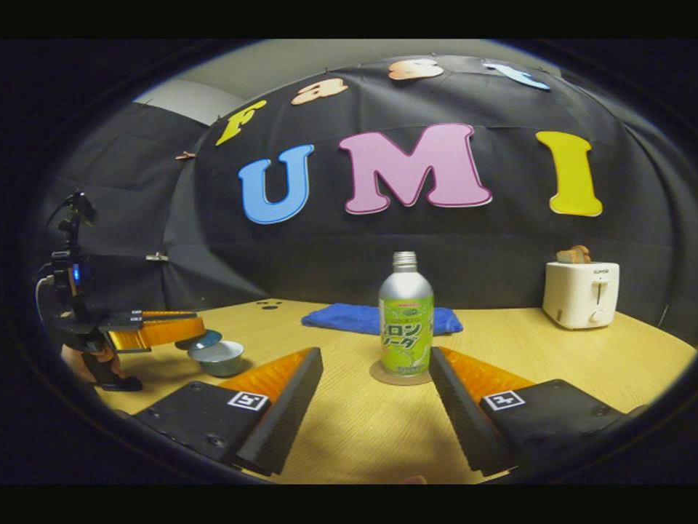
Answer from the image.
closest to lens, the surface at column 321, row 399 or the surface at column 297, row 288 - The surface at column 321, row 399
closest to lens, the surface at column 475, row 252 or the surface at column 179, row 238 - The surface at column 475, row 252
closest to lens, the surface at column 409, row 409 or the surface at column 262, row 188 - The surface at column 409, row 409
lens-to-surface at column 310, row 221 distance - 26.1 inches
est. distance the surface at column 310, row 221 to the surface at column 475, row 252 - 18.2 inches
